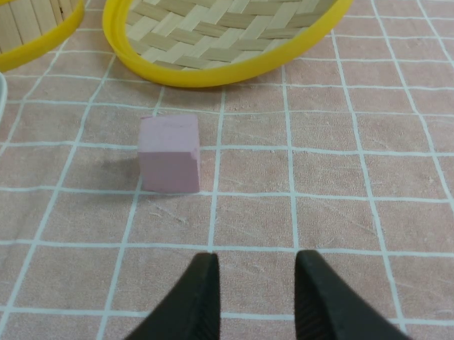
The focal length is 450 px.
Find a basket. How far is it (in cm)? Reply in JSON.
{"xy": [202, 33], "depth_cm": 40.1}
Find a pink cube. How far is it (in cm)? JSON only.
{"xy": [169, 133], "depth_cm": 26.9}
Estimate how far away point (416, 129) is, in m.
0.33
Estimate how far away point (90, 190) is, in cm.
28.5
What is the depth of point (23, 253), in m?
0.25
